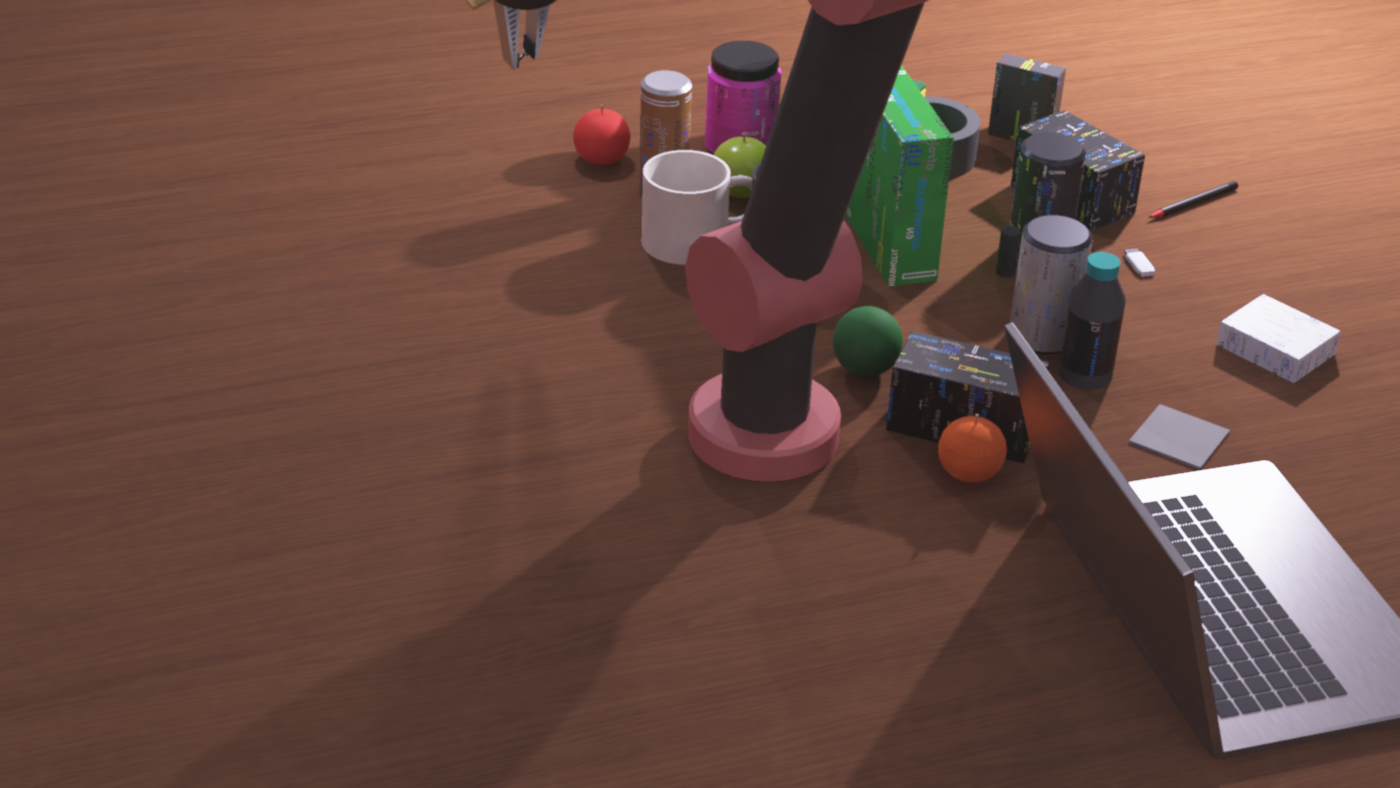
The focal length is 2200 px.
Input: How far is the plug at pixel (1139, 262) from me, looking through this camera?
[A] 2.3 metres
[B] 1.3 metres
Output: A
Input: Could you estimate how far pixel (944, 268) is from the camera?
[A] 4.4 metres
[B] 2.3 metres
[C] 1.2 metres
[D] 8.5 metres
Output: B
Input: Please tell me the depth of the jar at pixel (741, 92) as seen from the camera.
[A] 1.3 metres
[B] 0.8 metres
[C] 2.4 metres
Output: C
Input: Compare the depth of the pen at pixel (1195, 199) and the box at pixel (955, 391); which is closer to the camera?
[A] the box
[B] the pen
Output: A
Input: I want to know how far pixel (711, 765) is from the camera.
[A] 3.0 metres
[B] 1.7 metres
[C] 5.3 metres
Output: B
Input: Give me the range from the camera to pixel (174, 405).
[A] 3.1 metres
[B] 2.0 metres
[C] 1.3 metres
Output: B
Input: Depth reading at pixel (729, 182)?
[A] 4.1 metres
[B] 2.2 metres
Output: B
